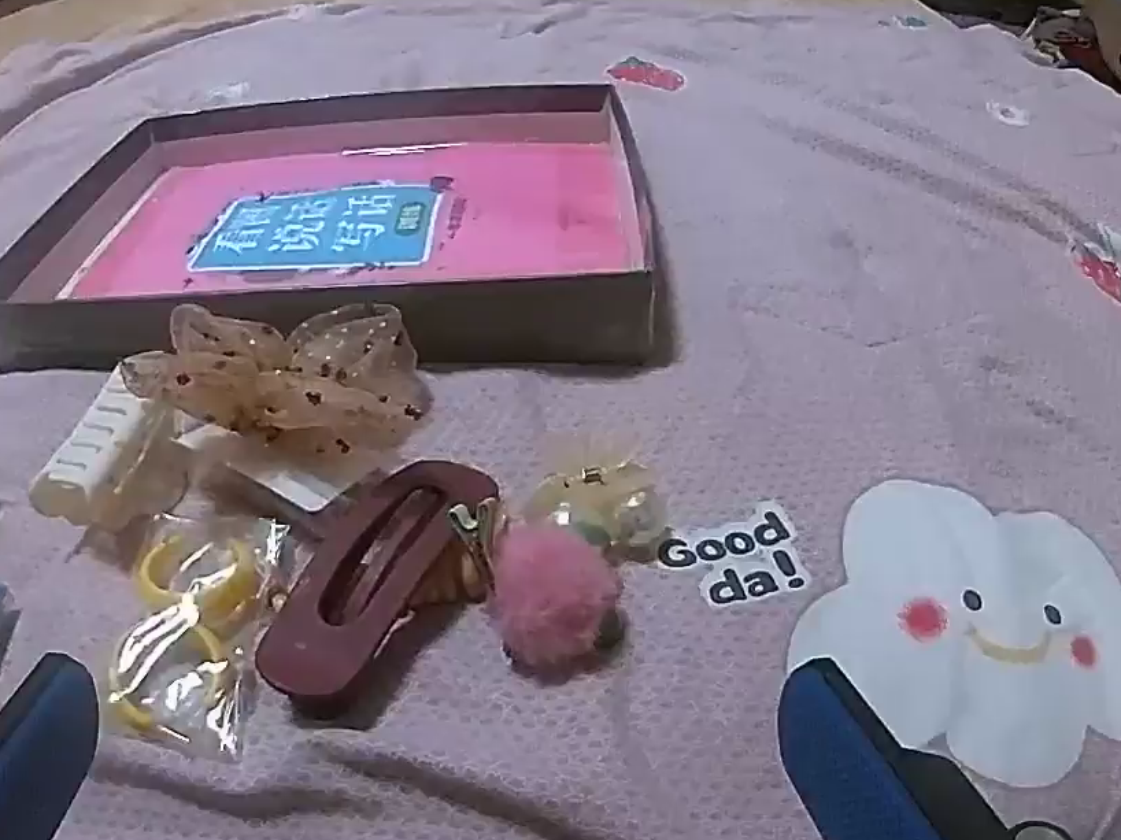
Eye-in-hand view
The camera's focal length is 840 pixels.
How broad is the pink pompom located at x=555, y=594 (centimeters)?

Something like 3.5 cm.

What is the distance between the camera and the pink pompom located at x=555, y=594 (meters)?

0.225 m or so.

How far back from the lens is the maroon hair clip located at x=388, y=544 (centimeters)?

It's about 25.2 cm away.

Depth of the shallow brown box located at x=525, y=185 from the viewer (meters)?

The depth is 0.445 m.

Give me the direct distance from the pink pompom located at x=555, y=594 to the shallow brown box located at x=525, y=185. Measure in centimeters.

It's about 28.4 cm.

